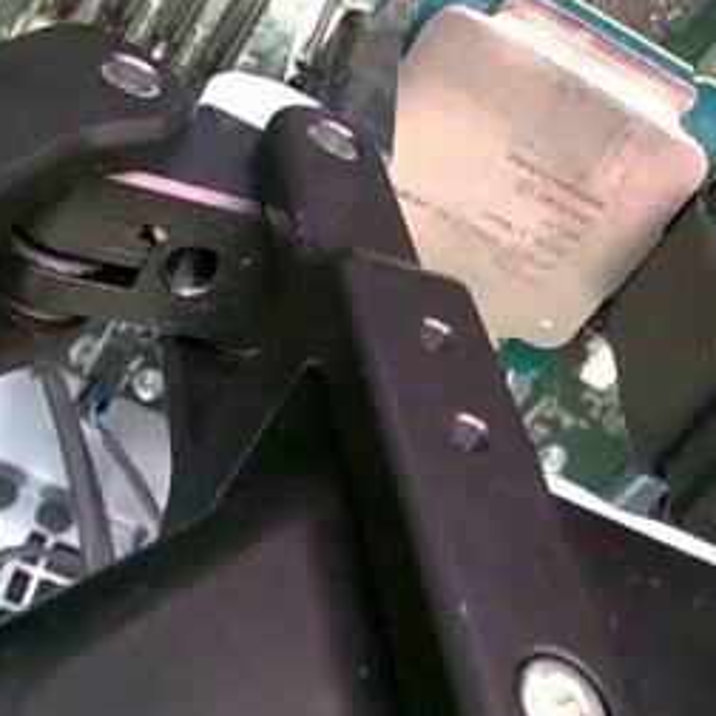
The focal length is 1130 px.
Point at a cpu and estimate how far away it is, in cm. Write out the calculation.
Position in the image: (549, 174)
Edges: (397, 76), (657, 240)
Size in pixels = √((657 − 397)² + (240 − 76)²) = 307 px
Real size ≈ 4.2 cm
Distance = focal length × real size / size in pixels = 1130 × 4.2 / 307 = 15.5 cm
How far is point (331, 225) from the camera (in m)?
0.098
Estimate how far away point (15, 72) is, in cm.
9.6
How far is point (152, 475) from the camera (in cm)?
31.1
